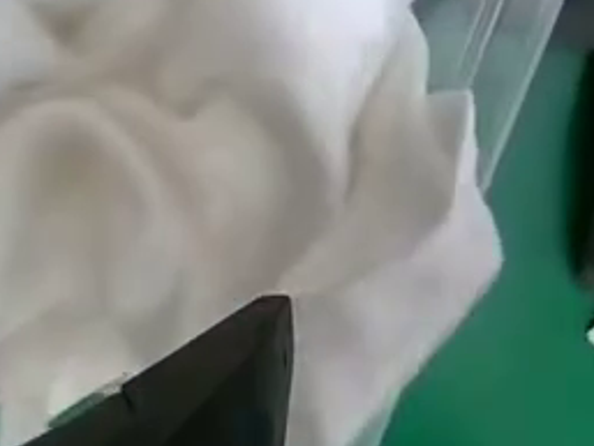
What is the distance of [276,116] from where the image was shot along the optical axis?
0.179 m

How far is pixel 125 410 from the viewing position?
0.241ft

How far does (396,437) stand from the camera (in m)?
0.338

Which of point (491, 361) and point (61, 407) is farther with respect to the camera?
point (491, 361)

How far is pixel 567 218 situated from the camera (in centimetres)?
30.2

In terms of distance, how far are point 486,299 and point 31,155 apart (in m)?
0.194

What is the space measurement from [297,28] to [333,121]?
0.023m

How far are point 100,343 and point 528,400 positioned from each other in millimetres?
204

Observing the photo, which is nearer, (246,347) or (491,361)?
(246,347)

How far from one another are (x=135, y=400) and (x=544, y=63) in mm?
244

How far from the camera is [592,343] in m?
0.324

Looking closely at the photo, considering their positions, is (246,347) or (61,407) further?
(61,407)

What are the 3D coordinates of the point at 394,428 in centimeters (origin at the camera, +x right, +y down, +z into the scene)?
(4.4, 9.2, 33.6)

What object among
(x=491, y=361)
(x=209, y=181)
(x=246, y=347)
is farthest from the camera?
(x=491, y=361)

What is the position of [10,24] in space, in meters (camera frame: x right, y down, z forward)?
(-0.070, -0.049, 0.194)

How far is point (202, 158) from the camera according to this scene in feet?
0.628

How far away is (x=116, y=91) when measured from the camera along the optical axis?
196 millimetres

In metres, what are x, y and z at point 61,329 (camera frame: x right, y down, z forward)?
(-0.064, 0.029, 0.218)

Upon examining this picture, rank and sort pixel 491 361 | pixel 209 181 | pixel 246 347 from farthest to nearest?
pixel 491 361 → pixel 209 181 → pixel 246 347

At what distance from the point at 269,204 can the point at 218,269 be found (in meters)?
0.023

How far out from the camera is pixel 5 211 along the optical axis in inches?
8.14

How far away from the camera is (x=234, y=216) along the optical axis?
0.192m

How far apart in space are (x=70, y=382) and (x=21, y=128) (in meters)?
0.073
